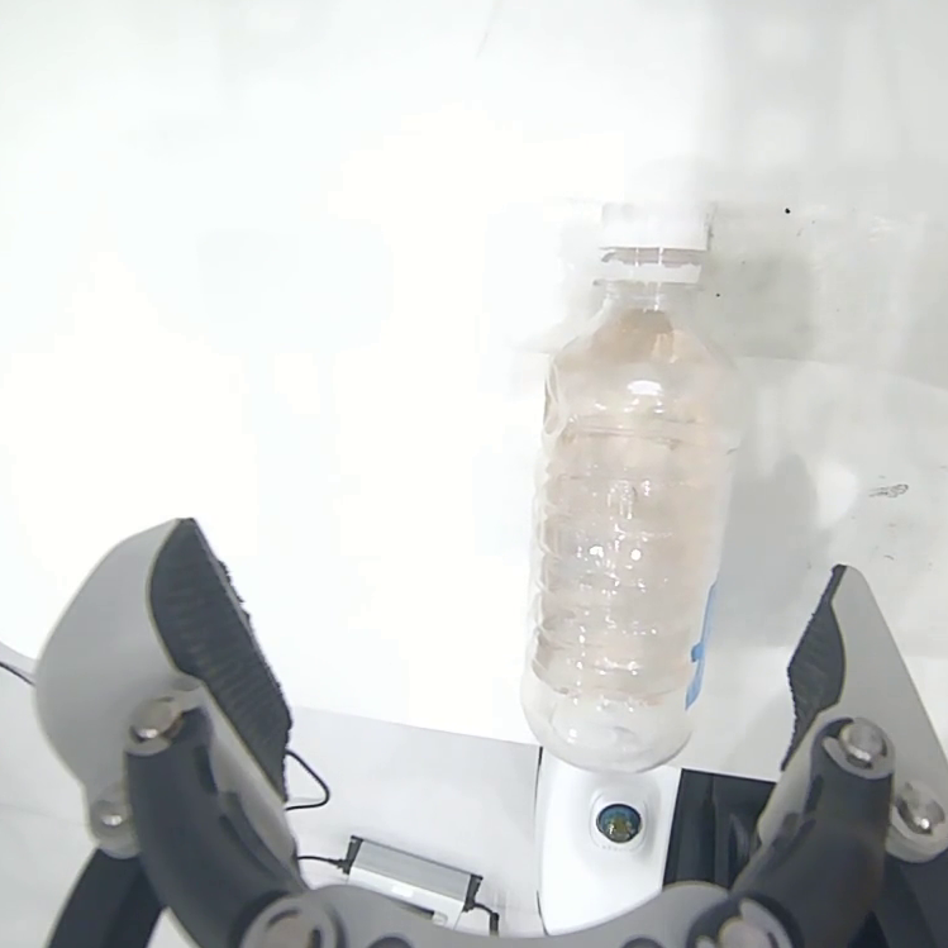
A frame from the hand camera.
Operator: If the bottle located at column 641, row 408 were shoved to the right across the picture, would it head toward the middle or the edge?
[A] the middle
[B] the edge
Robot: B
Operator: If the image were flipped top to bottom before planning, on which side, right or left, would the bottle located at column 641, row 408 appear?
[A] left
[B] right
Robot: B
